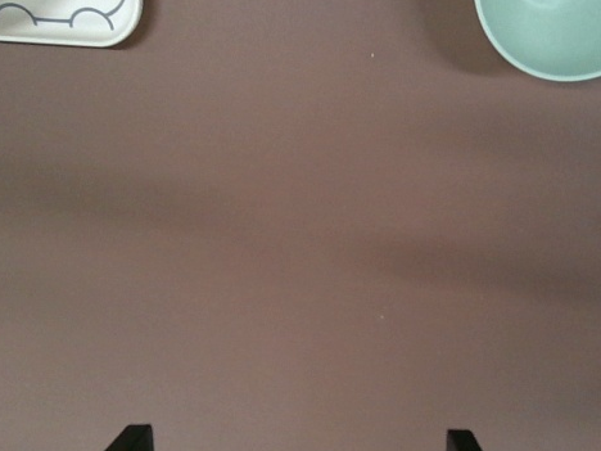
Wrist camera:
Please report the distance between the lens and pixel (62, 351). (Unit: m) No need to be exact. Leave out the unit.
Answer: 0.50
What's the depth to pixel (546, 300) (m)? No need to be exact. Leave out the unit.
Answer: 0.40
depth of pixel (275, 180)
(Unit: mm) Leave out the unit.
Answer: 398
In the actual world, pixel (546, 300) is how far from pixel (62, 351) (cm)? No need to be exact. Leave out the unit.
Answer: 46
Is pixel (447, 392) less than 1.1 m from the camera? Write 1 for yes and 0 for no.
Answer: 1
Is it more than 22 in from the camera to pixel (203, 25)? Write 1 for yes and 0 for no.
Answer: 0
